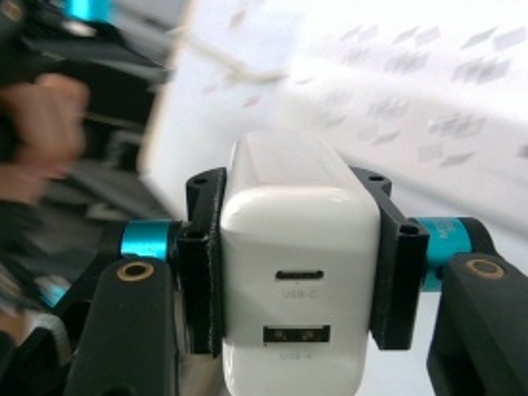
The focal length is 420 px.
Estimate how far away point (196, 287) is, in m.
0.082
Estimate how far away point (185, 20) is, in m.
0.532
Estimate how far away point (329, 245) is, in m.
0.082
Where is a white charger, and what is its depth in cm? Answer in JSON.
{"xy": [298, 210], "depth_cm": 8.0}
